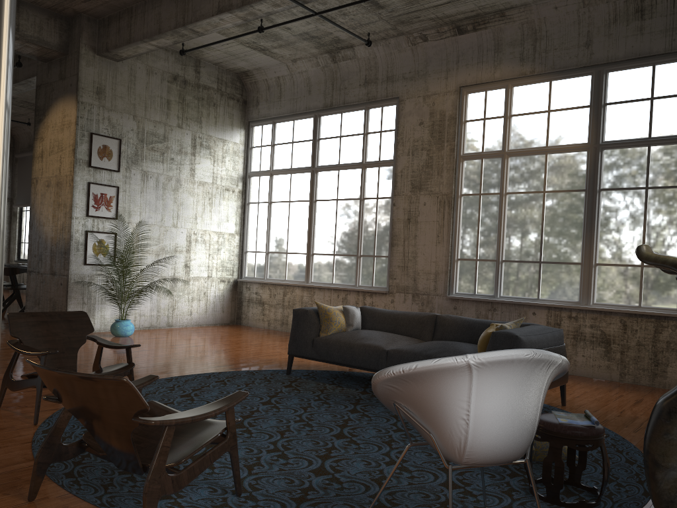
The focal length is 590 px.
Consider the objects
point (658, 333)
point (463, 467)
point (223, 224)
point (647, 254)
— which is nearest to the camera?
point (647, 254)

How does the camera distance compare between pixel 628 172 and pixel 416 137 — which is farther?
pixel 416 137

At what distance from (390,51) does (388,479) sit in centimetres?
870

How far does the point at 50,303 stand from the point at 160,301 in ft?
6.16

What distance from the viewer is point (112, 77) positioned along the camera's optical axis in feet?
33.1

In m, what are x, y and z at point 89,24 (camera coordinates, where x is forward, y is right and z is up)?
(9.73, -4.13, 4.13)

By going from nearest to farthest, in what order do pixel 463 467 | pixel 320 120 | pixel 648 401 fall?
1. pixel 463 467
2. pixel 648 401
3. pixel 320 120

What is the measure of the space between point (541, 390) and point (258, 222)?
33.3 ft

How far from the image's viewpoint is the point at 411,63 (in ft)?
32.8

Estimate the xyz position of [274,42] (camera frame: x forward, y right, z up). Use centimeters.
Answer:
(1039, -113, 409)

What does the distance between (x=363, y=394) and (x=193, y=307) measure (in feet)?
20.8

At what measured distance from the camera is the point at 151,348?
859 centimetres

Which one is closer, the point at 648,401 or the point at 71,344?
the point at 71,344

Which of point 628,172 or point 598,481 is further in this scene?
point 628,172

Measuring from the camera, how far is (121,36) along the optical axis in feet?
30.8

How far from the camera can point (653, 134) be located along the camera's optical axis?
775 cm

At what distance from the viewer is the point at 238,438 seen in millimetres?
4429

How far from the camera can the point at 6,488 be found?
3.29 meters

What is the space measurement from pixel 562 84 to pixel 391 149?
2.99m

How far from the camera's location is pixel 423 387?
8.52 ft

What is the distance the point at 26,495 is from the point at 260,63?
32.5ft

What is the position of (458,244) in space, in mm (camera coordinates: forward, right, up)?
(9449, 1935, 459)

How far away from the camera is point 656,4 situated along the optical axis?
7680 millimetres
